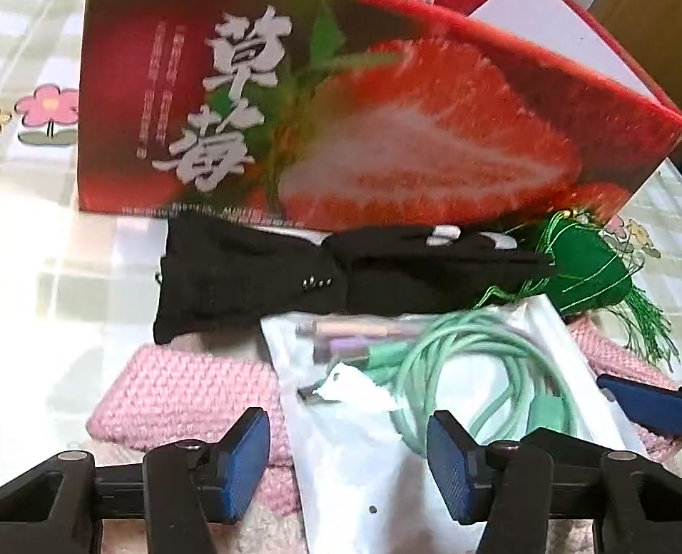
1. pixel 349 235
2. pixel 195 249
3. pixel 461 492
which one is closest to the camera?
pixel 461 492

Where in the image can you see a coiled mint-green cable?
[469,375]

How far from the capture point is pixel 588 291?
0.272m

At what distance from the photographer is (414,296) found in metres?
0.236

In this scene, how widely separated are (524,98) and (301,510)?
7.54 inches

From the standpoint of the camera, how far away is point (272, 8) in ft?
0.550

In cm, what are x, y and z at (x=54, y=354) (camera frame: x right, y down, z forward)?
(-11.1, 2.9, 18.5)

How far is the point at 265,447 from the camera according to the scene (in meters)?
0.138

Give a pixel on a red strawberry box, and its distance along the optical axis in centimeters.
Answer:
[355, 118], 21.4 centimeters

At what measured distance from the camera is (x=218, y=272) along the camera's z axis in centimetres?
20.2

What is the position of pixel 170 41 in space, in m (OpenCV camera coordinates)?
(-0.060, -0.083, 0.170)

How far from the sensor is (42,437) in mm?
164

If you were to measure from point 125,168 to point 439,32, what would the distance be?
0.457 feet

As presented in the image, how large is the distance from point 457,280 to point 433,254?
0.017 m

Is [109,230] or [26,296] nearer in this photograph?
[26,296]

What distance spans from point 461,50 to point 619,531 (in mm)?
181

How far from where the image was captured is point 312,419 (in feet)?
0.597

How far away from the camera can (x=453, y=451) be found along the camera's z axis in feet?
0.385

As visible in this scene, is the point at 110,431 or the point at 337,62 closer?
the point at 110,431

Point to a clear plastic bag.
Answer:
(355, 497)
